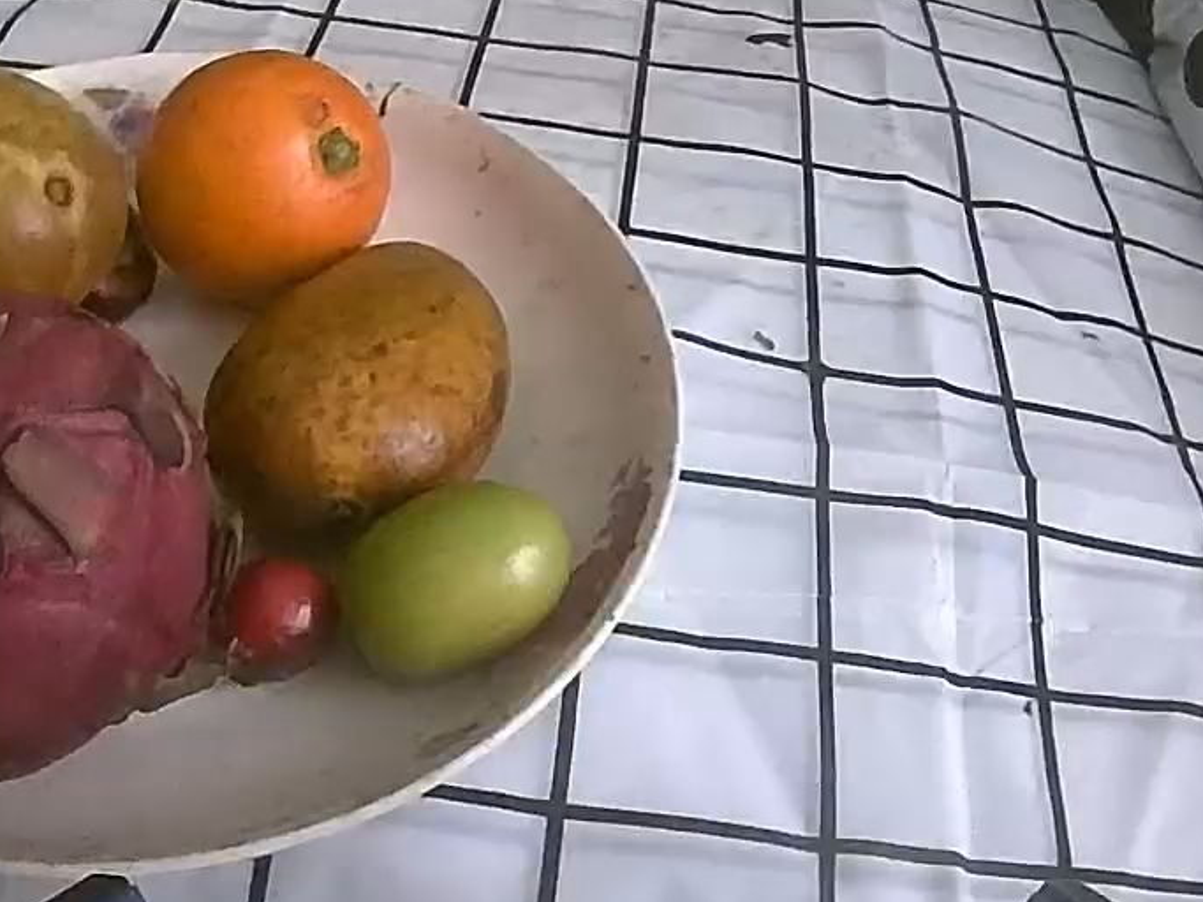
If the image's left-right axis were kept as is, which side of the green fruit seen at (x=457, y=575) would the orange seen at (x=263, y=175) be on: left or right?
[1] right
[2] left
[2] left
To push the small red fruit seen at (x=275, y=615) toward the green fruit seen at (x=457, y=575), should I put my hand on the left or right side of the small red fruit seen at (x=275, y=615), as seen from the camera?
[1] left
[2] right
[1] left
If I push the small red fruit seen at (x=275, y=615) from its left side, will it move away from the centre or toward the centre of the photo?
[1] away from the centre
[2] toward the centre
[2] toward the centre
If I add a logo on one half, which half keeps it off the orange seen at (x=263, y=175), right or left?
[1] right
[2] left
[1] right
